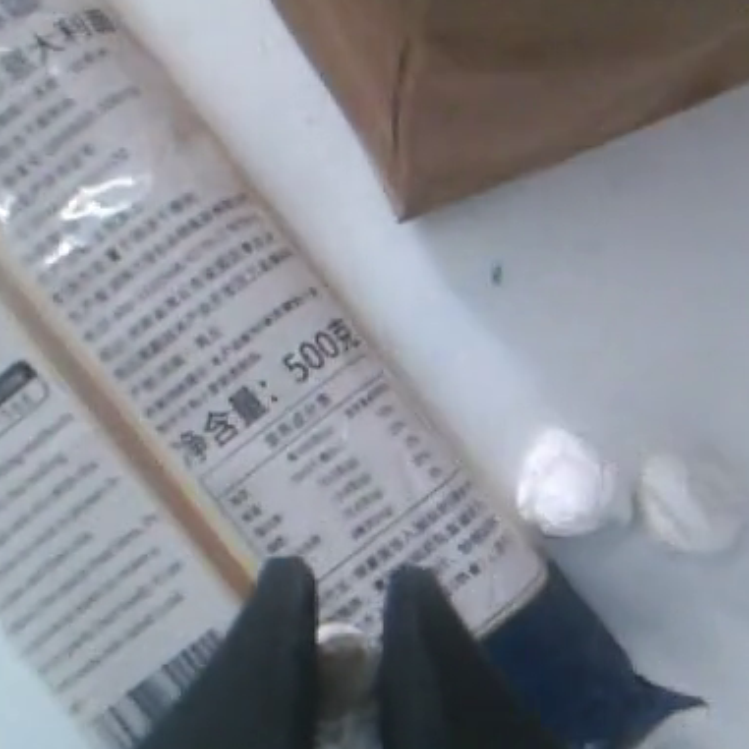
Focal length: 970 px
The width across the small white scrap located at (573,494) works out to 1.9 cm.
